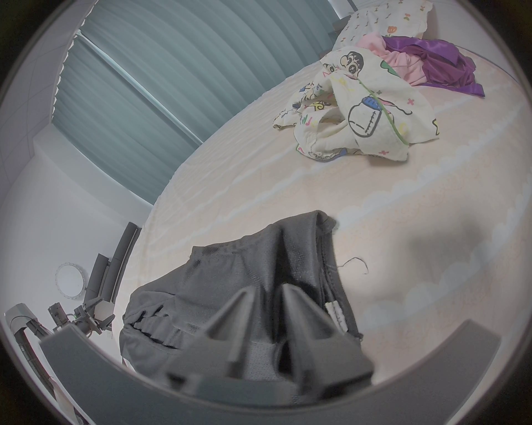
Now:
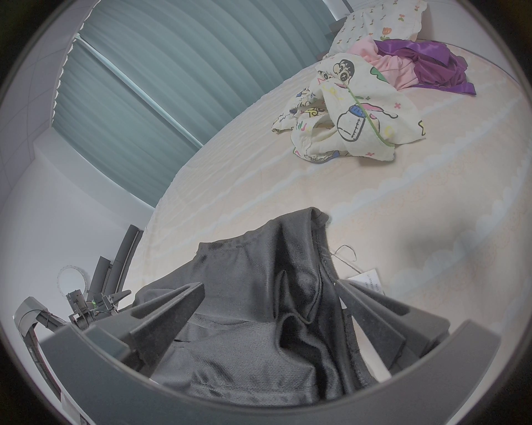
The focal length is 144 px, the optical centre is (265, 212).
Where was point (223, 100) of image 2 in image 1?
[224, 97]
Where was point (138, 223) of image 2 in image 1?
[136, 220]
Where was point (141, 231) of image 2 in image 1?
[139, 228]
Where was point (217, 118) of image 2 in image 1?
[217, 115]
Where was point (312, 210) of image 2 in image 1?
[318, 214]
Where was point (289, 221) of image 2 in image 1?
[291, 226]
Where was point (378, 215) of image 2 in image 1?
[392, 222]
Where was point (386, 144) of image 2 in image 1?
[403, 141]
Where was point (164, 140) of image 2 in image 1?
[163, 137]
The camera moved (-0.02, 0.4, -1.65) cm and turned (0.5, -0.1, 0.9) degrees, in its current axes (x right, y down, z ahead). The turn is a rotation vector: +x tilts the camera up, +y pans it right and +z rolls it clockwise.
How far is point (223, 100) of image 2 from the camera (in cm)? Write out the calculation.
In image 1: (224, 97)
Lens distortion: too large to triangulate
Depth ≈ 108.5 cm
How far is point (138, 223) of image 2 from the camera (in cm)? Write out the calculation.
In image 1: (136, 220)
Lens distortion: too large to triangulate
Depth ≈ 179.7 cm
